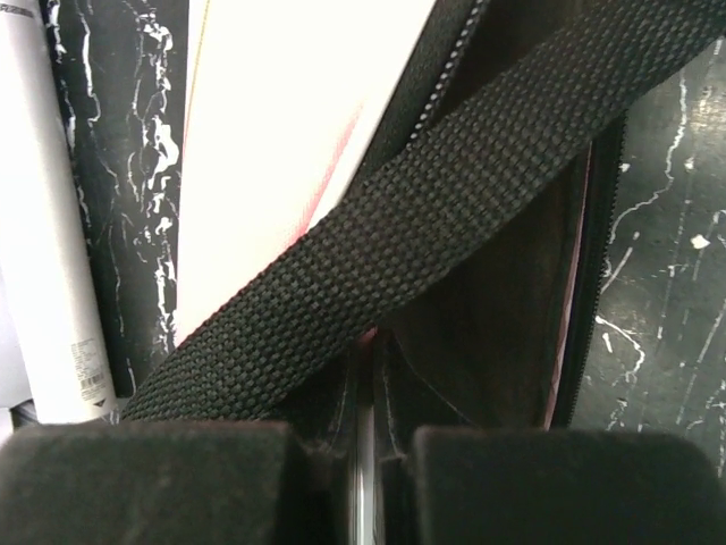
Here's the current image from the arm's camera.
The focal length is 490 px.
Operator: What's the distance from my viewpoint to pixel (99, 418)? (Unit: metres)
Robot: Approximately 0.479 metres
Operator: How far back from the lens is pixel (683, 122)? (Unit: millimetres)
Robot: Approximately 216 millimetres
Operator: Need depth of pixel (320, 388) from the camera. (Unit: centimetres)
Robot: Approximately 9.5 centimetres
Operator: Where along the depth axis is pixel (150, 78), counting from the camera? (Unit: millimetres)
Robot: Approximately 380 millimetres
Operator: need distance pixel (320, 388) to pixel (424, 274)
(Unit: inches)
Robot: Approximately 1.2 inches
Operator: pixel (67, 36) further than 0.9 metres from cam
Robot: No
